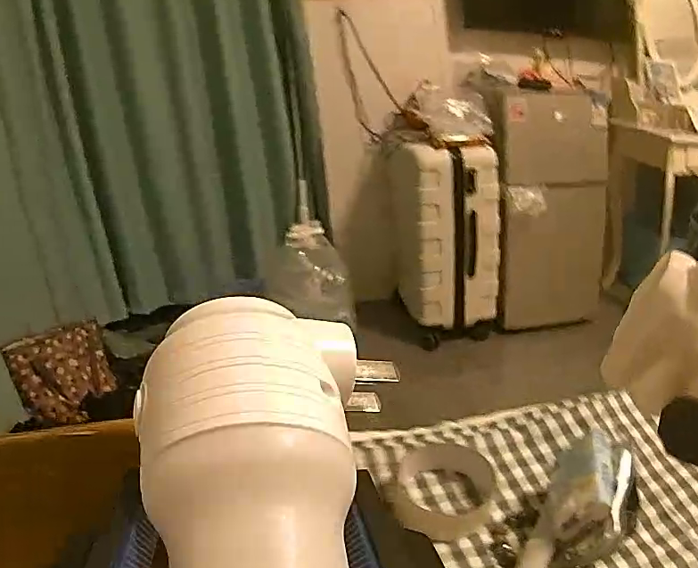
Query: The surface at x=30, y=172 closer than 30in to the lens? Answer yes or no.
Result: no
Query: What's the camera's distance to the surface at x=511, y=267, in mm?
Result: 1674mm
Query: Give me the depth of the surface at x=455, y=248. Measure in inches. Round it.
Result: 64in
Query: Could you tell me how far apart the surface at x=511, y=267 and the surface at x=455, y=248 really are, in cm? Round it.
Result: 21cm
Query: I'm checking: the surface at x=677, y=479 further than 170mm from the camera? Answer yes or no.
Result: yes
